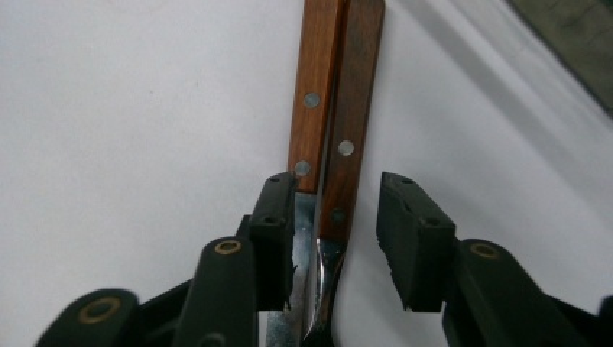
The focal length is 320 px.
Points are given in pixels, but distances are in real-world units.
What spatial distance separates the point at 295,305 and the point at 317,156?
6.2cm

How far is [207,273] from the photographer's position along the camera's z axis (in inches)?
2.39

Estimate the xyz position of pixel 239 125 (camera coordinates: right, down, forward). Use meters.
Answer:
(-0.029, -0.021, 0.134)

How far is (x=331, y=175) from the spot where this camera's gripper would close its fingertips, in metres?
0.018

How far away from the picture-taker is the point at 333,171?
12.9cm

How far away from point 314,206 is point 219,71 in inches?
2.77

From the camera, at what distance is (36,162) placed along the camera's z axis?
0.462 feet

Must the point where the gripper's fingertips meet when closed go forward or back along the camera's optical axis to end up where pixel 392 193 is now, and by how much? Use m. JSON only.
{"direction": "back", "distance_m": 0.026}

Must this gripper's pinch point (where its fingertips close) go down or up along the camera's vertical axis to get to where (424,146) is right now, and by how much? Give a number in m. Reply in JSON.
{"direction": "up", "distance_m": 0.018}

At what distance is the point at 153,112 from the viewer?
13.7 cm

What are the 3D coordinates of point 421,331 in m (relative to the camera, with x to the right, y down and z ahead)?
(0.048, 0.065, 0.129)

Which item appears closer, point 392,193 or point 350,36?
point 392,193

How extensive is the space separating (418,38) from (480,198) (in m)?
0.071

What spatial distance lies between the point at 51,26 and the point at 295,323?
0.551 ft

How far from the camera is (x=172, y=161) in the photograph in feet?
0.448

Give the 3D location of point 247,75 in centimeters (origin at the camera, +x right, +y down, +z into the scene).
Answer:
(-2.5, -4.2, 13.4)

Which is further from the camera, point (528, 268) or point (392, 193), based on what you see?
point (528, 268)

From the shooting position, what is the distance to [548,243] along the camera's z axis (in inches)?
4.92

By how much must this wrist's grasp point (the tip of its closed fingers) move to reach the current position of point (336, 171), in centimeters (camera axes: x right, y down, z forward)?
(0.3, -0.7, 1.6)

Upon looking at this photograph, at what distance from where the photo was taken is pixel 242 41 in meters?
0.134

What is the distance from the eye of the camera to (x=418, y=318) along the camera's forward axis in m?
0.130

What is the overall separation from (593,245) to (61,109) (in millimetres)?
231

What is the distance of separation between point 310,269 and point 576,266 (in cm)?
10.6

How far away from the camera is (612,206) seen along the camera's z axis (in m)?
0.123

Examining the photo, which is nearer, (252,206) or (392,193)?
(392,193)
